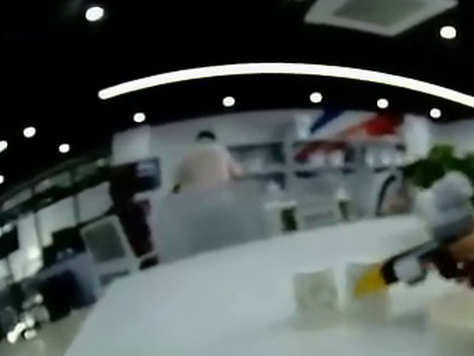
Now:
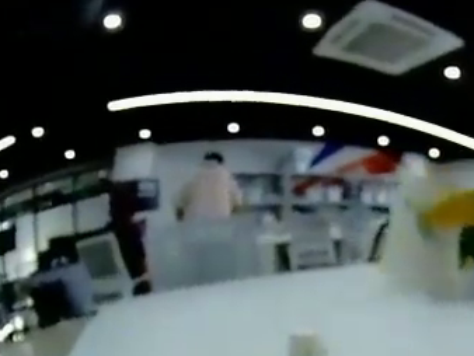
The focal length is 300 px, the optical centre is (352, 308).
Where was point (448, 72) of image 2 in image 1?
[443, 32]
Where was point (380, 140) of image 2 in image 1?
[380, 103]
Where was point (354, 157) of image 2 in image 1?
[354, 121]
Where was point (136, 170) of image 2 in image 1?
[134, 153]
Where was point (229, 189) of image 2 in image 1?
[226, 164]
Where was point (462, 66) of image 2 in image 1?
[457, 25]
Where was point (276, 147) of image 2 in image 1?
[275, 117]
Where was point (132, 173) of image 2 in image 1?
[131, 156]
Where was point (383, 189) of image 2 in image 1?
[386, 151]
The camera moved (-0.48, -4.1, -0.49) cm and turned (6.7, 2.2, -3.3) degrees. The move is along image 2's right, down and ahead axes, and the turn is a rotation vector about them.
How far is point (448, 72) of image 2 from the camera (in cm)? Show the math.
Same point in image 1: (443, 32)
Lens distortion: too large to triangulate
Estimated depth ≈ 219.6 cm
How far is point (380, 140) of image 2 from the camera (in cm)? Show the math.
Same point in image 1: (380, 103)
Lens distortion: too large to triangulate
Estimated depth ≈ 555.3 cm
